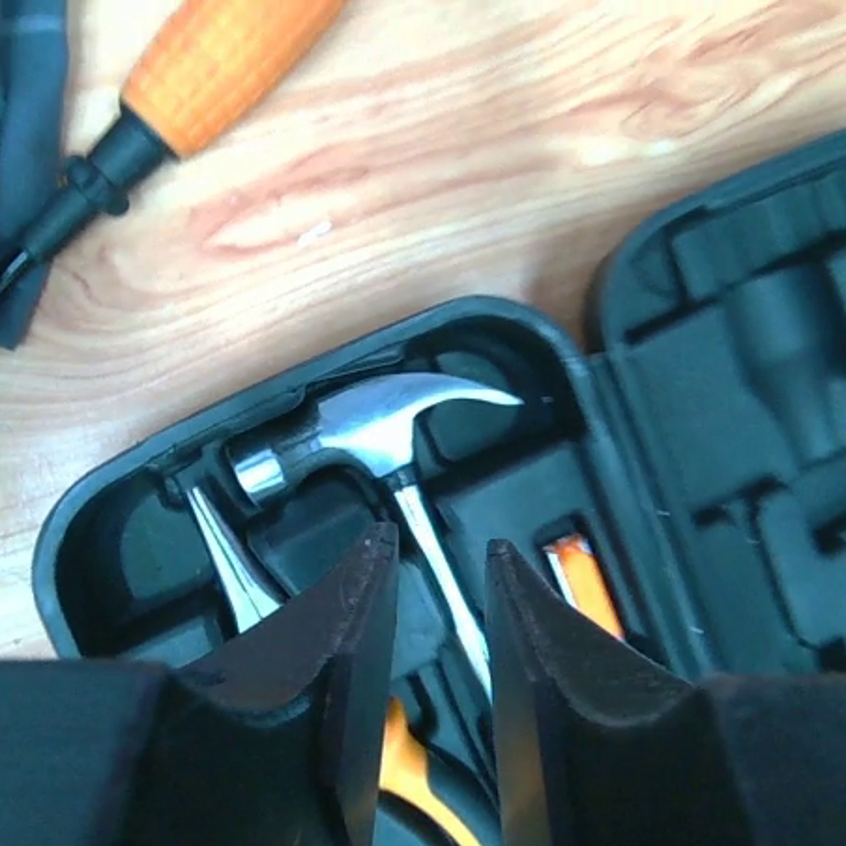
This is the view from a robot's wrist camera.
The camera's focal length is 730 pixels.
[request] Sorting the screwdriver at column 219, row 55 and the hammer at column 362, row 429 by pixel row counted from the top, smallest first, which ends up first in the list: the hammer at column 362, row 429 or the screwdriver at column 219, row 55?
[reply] the screwdriver
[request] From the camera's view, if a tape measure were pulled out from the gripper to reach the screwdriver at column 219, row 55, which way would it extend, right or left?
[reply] left
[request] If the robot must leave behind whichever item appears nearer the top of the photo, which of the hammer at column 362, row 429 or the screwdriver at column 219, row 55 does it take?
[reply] the hammer
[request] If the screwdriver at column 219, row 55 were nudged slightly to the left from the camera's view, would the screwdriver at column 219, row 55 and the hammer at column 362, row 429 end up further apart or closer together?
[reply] further apart
